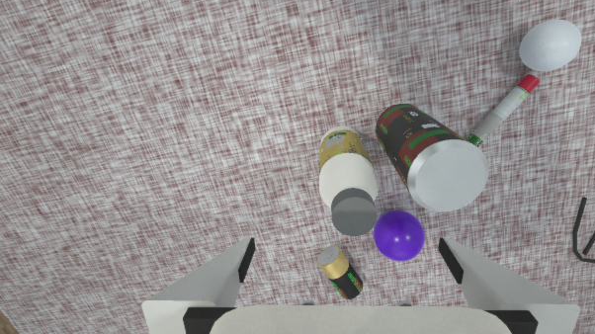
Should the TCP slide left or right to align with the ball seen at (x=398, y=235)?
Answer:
right
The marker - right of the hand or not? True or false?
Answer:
true
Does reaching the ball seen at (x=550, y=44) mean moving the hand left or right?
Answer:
right
